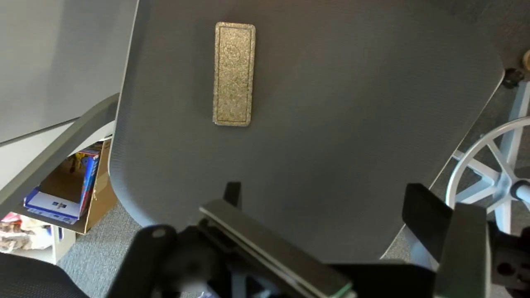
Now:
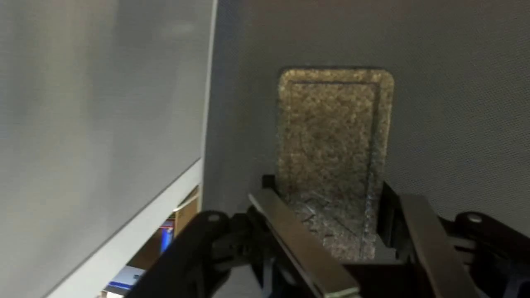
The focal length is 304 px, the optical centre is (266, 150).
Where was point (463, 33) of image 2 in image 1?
out of view
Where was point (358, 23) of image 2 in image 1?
out of view
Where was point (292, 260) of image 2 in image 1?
on the gripper
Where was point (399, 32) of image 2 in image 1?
out of view
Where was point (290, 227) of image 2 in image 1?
on the gripper
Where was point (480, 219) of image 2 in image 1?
on the gripper
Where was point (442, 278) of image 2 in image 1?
on the gripper
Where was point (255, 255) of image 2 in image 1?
on the gripper
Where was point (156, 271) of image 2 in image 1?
on the gripper
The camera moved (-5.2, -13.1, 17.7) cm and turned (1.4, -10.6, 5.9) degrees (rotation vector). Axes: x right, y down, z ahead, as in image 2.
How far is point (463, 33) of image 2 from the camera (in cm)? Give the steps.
Match in image 1: out of view, so can't triangulate
Depth ≈ 19.8 cm
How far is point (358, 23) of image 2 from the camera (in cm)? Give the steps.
Match in image 1: out of view, so can't triangulate
Depth ≈ 20.8 cm
